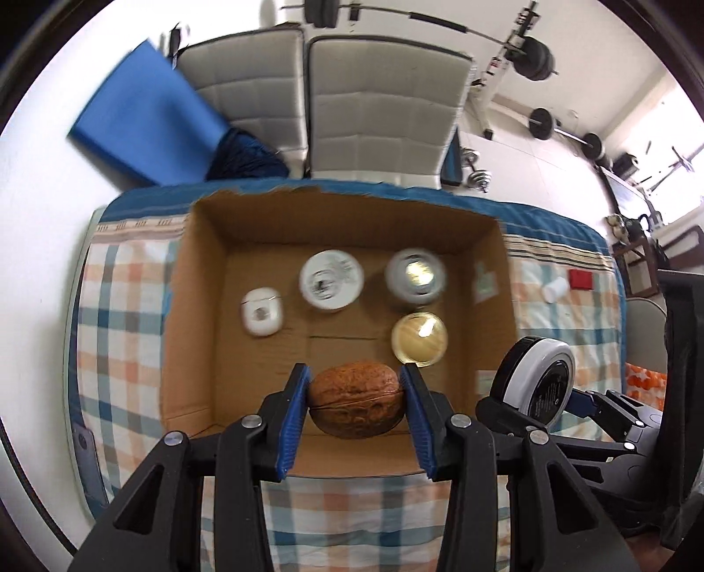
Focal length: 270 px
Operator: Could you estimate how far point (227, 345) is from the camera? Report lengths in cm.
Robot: Its depth is about 30.3cm.
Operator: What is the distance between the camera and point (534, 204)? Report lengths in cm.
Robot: I'd say 133.9cm.
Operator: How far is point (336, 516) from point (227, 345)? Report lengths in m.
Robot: Somewhere around 0.262m.
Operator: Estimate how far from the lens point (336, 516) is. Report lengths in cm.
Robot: About 26.4cm from the camera.
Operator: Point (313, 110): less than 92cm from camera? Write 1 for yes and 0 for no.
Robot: 1
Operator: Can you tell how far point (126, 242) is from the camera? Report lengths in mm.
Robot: Close to 317mm.
